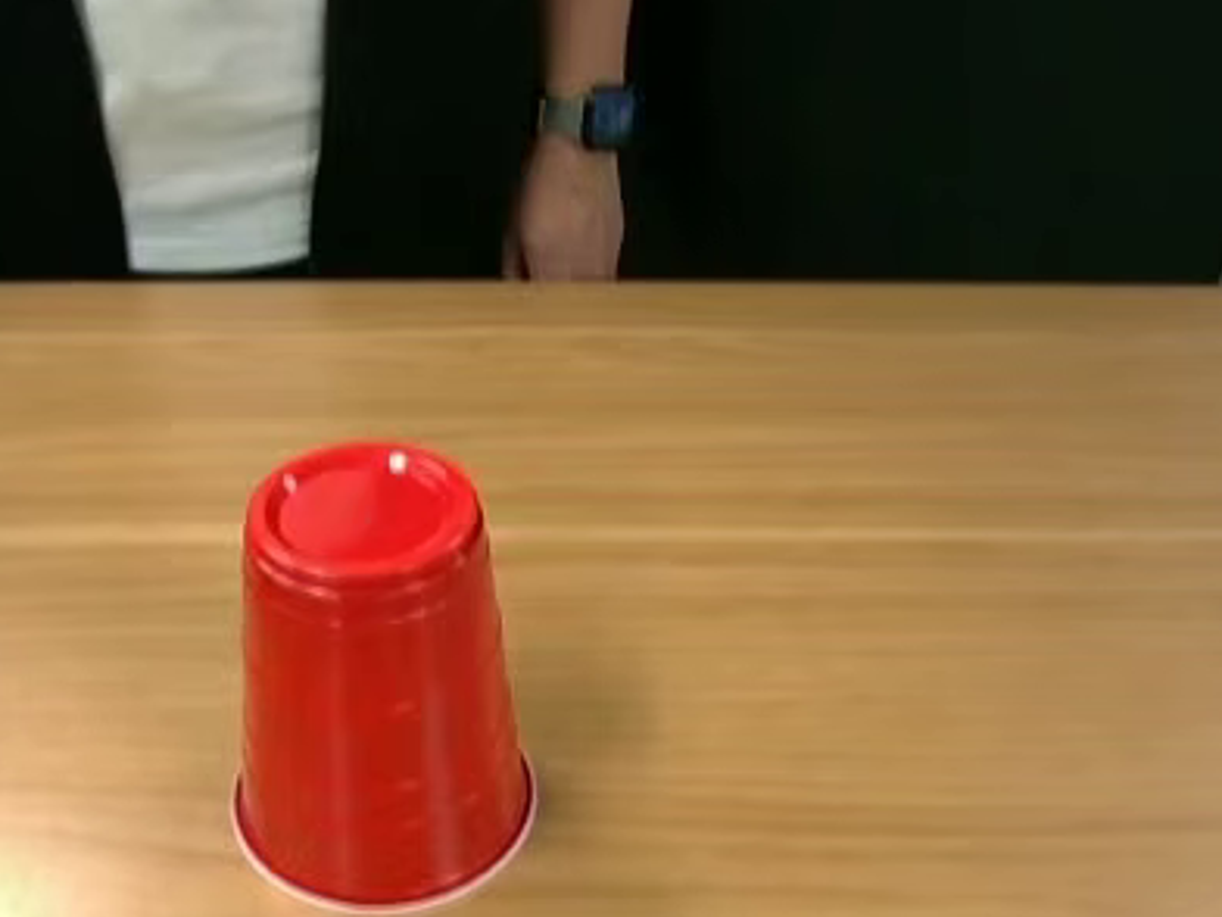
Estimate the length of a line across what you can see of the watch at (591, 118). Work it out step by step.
True size ≈ 5.3 cm
Edge pixels: (540, 118), (634, 118)
Apparent size = 634 − 540 = 94 px
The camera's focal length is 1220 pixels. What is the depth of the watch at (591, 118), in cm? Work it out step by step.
Distance from the camera = focal length × true size / apparent size = 1220 × 5.3 / 94 = 68.8 cm
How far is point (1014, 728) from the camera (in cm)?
41.5
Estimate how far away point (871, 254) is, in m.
0.941
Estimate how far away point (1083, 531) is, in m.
0.499
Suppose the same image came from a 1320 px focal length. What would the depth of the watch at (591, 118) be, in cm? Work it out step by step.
Distance from the camera = focal length × true size / apparent size = 1320 × 5.3 / 94 = 74.4 cm
